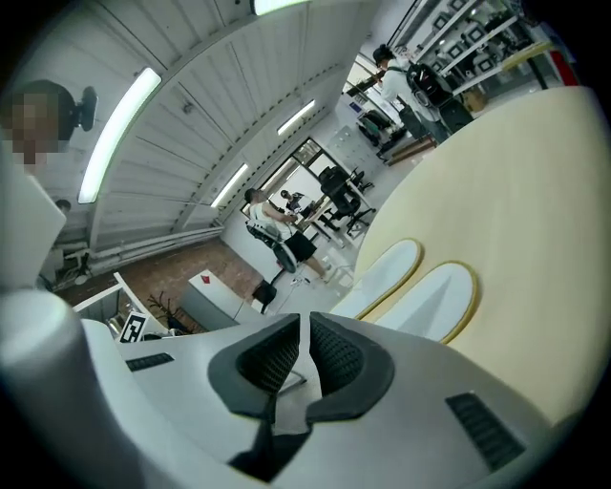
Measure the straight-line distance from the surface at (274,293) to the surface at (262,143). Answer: 4.05 metres
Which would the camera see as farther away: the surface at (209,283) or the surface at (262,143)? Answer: the surface at (262,143)
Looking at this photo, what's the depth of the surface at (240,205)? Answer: 4.26 metres
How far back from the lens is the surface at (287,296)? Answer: 3.02 metres
